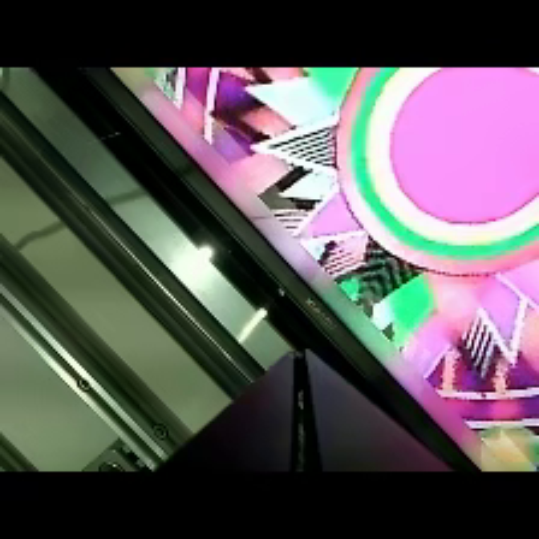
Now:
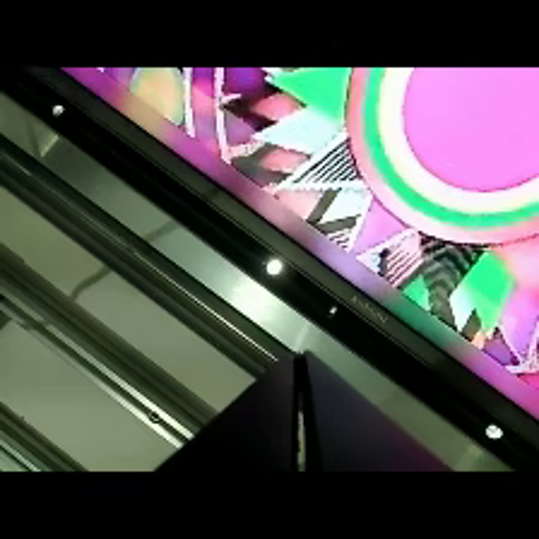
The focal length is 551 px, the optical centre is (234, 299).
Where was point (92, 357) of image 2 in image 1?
[28, 313]
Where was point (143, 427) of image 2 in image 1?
[70, 393]
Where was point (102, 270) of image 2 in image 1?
[55, 225]
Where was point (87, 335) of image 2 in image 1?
[27, 289]
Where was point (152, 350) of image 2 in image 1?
[93, 315]
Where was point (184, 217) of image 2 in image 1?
[150, 186]
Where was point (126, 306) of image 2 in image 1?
[73, 266]
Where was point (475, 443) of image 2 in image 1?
hidden
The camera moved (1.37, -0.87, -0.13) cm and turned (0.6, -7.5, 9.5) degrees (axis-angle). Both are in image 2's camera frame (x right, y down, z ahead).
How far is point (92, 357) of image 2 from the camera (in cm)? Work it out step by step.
In image 1: (28, 313)
Lens distortion: small
Corrected for the turn = (28, 313) rotated by (-0.6, 7.5, -9.5) degrees = (112, 345)
Disparity in x = 112 - 92 = 20 px
Pixels from centre = 112 - 234 = -122 px
Depth = (focal length × move right - pixels from centre × move ahead) / disparity = (551 × 1.37 - (-122) × (-0.13)) / 20 = (754.87 - 15.86) / 20 = 739.01 / 20 = 37.0 cm
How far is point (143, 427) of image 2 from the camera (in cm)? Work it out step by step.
In image 1: (70, 393)
Lens distortion: small
Corrected for the turn = (70, 393) rotated by (-0.6, 7.5, -9.5) degrees = (163, 416)
Disparity in x = 163 - 143 = 20 px
Pixels from centre = 163 - 234 = -71 px
Depth = (focal length × move right - pixels from centre × move ahead) / disparity = (551 × 1.37 - (-71) × (-0.13)) / 20 = (754.87 - 9.23) / 20 = 745.64 / 20 = 37.3 cm
